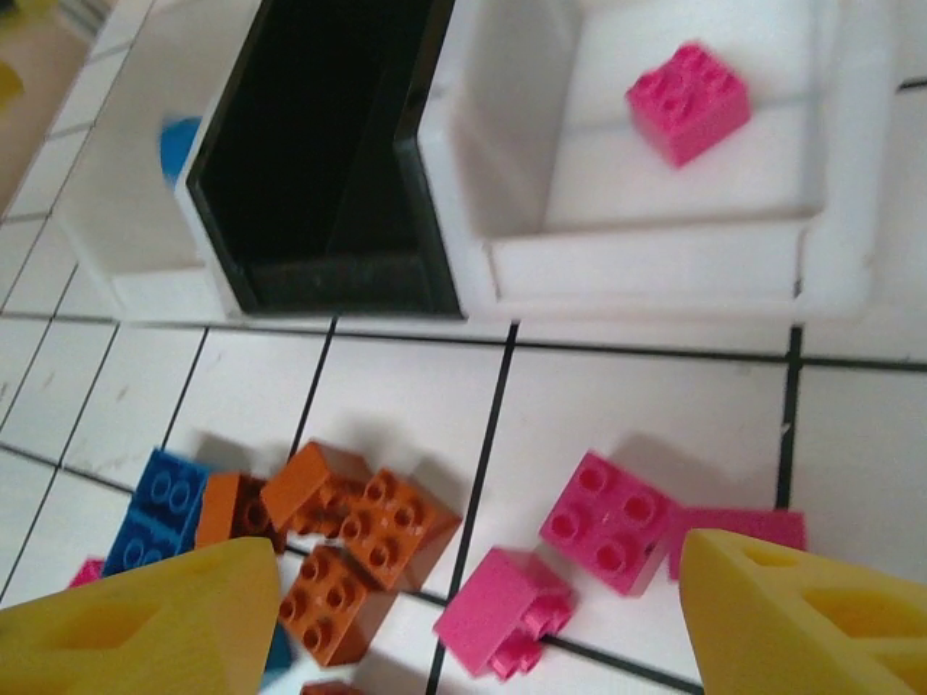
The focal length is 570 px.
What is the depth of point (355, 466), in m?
0.23
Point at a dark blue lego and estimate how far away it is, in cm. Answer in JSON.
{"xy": [162, 517], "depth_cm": 26.6}
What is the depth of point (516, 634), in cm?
16.9
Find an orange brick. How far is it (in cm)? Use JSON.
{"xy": [233, 513], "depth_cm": 23.0}
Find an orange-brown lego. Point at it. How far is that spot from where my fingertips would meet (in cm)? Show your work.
Where the fingertips would meet: at (475, 564), depth ~ 9.3 cm
Orange-brown lego: at (397, 529), depth ~ 19.8 cm
Forward = object depth - fingertip depth = 19.8 - 9.3 = 10.5 cm
Right of the fingertips ~ -2.5 cm
Down from the fingertips ~ 2.7 cm
Distance = sqrt(forward**2 + right**2 + down**2) = sqrt(10.5**2 + (-2.5)**2 + 2.7**2) = 11.1 cm
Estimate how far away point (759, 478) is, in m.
0.17
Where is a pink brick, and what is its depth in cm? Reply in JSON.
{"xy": [513, 601], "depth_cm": 16.1}
